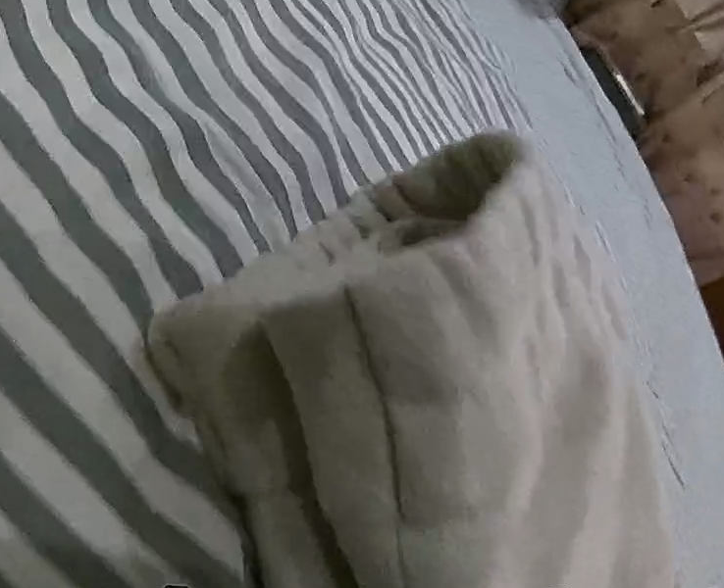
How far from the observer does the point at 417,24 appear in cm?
37.1

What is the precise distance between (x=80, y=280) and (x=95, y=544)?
6.0cm

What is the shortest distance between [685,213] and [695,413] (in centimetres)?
312.1

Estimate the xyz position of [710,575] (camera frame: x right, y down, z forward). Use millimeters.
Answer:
(385, 283, 522)

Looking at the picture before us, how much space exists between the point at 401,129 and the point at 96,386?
0.200 metres

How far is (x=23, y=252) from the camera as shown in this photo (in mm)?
122

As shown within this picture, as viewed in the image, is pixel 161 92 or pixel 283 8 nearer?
pixel 161 92

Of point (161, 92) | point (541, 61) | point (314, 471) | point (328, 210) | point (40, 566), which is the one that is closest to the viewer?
point (40, 566)

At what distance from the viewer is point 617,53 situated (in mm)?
3075

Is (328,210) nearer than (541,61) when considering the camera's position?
Yes

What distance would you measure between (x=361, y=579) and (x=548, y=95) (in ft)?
2.081

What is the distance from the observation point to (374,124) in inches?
10.28

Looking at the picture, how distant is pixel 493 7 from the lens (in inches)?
25.11

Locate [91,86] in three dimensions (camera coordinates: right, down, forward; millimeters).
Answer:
(-74, -62, 152)

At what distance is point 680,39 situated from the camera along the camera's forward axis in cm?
286.8

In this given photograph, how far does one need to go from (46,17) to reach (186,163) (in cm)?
6.6

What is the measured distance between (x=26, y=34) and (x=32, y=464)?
4.66 inches

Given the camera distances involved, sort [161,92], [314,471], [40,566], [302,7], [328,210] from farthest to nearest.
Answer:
[302,7]
[328,210]
[161,92]
[314,471]
[40,566]

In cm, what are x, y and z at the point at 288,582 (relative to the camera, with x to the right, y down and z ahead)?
(-1.7, 6.6, 12.7)

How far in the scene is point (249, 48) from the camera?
0.705ft

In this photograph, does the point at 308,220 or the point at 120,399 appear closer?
the point at 120,399

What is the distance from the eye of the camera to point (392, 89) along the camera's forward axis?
0.967 ft

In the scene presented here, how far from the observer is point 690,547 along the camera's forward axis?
1.526 ft
